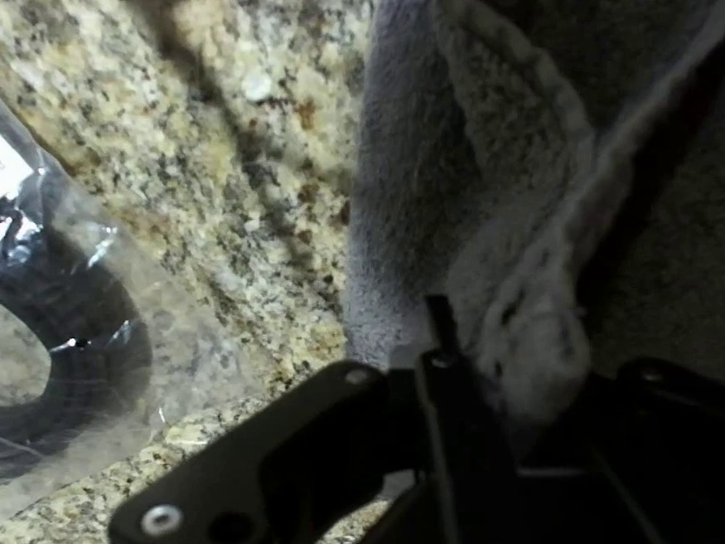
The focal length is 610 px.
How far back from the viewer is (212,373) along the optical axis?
0.854 feet

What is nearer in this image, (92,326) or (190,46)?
(190,46)

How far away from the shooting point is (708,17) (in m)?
0.168

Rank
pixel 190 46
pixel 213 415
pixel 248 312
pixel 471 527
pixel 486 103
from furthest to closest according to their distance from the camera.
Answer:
pixel 213 415
pixel 248 312
pixel 190 46
pixel 486 103
pixel 471 527

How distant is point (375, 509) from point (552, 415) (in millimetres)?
217

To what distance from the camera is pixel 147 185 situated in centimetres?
21.6

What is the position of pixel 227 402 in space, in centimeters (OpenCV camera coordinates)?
(-6.0, 5.8, 27.0)

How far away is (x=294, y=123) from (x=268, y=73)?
0.70 inches

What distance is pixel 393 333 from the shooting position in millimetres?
222

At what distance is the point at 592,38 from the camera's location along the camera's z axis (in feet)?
0.584

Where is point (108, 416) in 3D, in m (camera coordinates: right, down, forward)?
(-0.107, 0.061, 0.254)

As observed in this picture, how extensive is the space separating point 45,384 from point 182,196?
4.70 inches

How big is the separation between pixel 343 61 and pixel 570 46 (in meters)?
0.068

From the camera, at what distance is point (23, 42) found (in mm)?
192

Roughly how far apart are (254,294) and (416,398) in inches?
5.34

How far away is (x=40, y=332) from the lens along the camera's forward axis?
214 millimetres

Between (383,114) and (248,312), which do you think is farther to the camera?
(248,312)

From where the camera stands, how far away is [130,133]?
20.6 centimetres

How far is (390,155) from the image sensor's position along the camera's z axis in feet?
0.640

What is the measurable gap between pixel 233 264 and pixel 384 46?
9.8 centimetres

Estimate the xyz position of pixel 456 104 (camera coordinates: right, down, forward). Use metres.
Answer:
(0.027, -0.048, 0.176)

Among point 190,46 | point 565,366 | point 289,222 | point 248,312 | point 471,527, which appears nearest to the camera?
point 471,527

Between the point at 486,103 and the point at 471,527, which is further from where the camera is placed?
the point at 486,103
